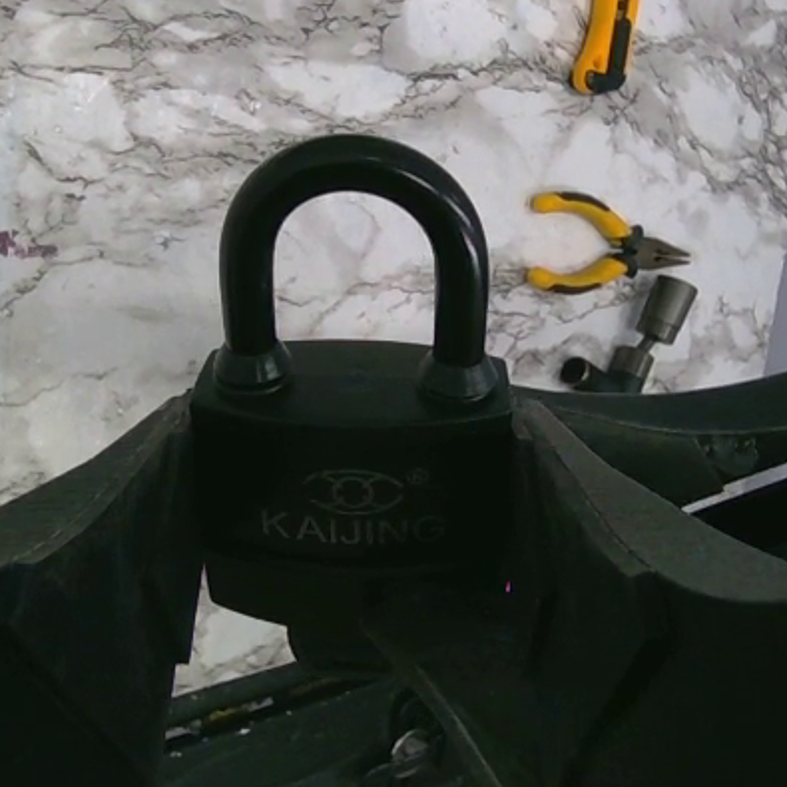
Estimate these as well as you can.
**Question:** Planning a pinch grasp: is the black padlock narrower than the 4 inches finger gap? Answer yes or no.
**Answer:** Yes

